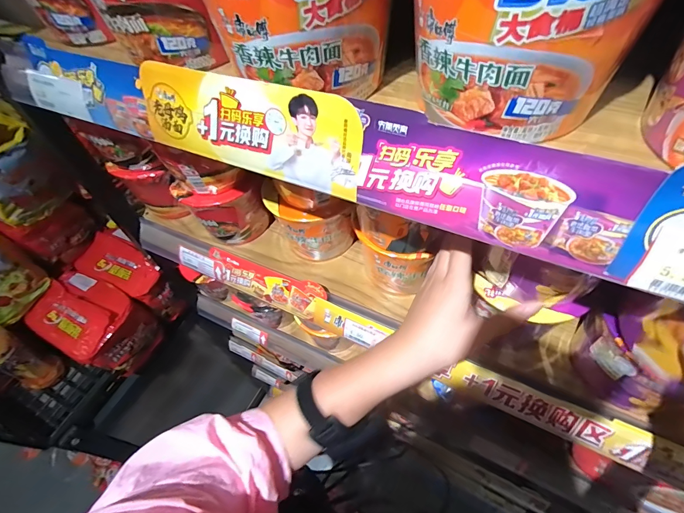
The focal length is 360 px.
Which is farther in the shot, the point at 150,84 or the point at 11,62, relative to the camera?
the point at 11,62

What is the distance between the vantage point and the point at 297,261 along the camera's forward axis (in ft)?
1.717

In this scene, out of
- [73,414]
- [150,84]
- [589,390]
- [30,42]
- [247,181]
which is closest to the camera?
[150,84]

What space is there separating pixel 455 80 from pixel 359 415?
0.290 m

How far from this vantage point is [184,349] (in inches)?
34.68

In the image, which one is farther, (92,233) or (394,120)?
(92,233)

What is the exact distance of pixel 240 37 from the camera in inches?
8.78

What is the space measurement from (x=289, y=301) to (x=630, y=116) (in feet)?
1.359

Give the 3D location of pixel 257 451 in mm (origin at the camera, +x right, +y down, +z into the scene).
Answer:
(-73, 170, 309)

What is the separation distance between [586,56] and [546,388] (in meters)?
0.345

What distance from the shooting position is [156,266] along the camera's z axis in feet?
2.450

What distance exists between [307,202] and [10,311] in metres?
0.632

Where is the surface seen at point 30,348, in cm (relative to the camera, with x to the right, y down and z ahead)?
(-60.7, 17.9, 69.3)

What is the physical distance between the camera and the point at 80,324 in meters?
0.671

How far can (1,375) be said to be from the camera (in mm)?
703

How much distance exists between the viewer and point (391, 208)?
0.821 feet

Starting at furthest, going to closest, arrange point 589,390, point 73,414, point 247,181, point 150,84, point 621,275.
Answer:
1. point 73,414
2. point 247,181
3. point 589,390
4. point 150,84
5. point 621,275

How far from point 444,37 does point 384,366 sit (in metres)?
0.254

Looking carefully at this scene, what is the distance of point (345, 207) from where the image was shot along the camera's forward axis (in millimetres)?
444

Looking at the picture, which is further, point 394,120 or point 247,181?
point 247,181

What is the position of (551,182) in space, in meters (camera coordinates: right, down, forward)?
(0.118, -0.042, 0.200)

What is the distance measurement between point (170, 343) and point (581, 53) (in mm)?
903

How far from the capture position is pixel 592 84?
7.86 inches
